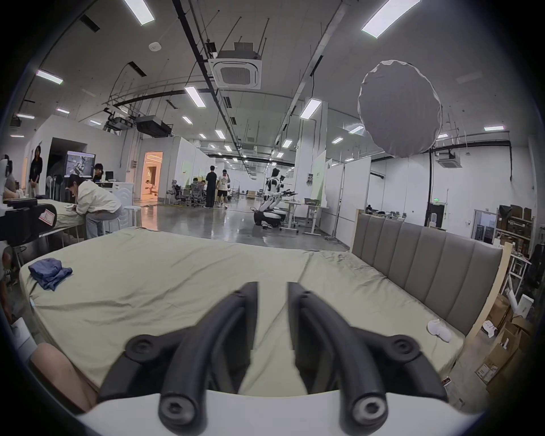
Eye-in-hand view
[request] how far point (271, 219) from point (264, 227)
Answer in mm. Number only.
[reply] 272
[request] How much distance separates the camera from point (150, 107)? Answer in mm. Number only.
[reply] 5028
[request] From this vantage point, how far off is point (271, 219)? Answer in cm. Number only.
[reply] 418.7
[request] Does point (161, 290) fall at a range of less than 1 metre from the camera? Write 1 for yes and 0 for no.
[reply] 1
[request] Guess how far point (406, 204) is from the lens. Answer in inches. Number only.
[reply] 321.8
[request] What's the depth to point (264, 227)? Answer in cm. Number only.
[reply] 411.1
